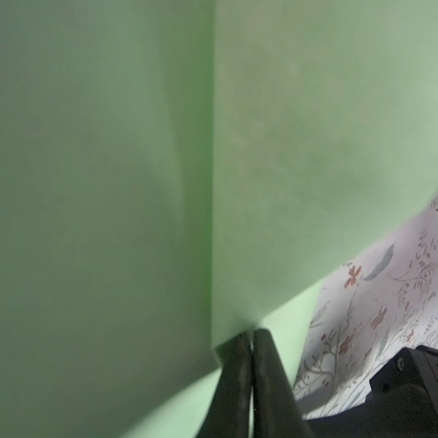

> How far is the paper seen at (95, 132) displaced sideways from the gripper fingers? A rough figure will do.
left by 28mm
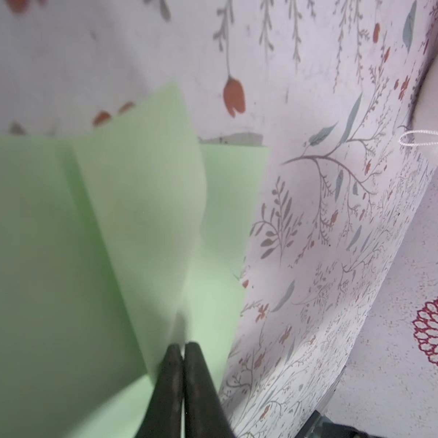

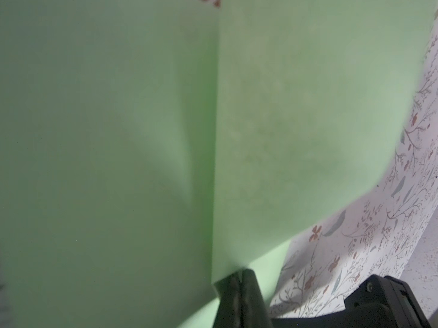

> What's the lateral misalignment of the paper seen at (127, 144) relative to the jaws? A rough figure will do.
left by 29mm
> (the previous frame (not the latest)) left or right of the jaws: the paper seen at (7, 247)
left
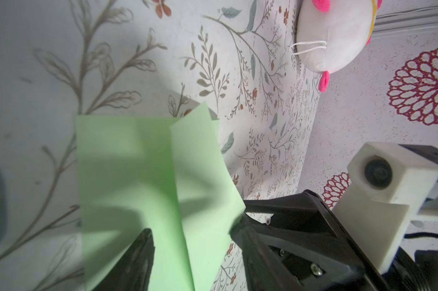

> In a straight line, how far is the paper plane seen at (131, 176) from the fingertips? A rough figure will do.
50mm
